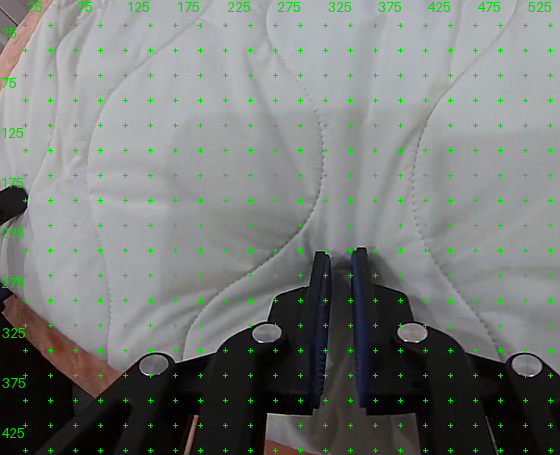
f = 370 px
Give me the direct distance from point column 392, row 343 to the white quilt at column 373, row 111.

0.075 m.

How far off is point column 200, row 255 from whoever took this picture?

0.129 m.

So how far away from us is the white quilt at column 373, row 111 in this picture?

0.115 m.

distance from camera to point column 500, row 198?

0.098 m.

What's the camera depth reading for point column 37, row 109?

0.172 m.

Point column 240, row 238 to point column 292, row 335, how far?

0.048 m.

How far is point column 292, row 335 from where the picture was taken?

0.085 m.

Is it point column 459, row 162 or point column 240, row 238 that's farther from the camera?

Point column 240, row 238.

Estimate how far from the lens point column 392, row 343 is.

0.076 m.

